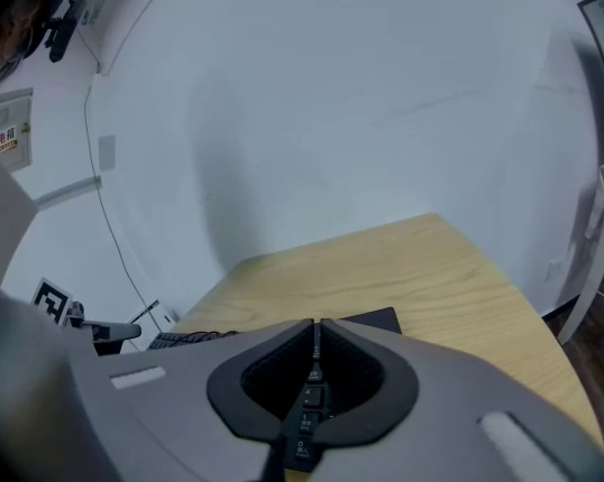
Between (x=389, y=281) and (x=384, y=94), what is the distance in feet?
1.120

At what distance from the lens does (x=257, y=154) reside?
0.372 metres

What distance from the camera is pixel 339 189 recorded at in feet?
1.174

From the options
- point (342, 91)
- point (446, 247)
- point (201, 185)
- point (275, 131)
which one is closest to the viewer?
point (446, 247)

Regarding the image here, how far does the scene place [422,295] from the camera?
0.163m

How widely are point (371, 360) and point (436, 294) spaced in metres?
0.154

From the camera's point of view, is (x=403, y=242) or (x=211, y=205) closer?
(x=403, y=242)

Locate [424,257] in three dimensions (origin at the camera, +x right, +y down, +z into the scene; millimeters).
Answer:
(180, 25, 213)

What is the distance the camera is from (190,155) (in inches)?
16.45

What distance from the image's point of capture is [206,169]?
42.7cm

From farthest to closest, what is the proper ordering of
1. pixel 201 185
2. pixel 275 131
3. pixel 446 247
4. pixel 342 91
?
pixel 201 185 > pixel 275 131 > pixel 342 91 > pixel 446 247

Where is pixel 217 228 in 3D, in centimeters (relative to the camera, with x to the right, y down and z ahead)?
(-26.6, -4.0, 50.6)

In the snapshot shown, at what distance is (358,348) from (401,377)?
24 millimetres

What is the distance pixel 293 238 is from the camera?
0.447m

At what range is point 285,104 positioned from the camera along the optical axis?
11.95 inches

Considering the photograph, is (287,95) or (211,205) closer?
(287,95)

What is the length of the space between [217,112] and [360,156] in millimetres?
372

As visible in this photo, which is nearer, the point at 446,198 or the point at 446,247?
the point at 446,247

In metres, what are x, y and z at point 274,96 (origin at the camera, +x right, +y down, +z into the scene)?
(-0.065, -0.313, 0.301)

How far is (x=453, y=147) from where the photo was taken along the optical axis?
9.35 inches

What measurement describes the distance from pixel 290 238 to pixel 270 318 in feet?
0.791

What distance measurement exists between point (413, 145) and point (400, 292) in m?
0.286

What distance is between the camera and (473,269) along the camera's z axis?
149mm
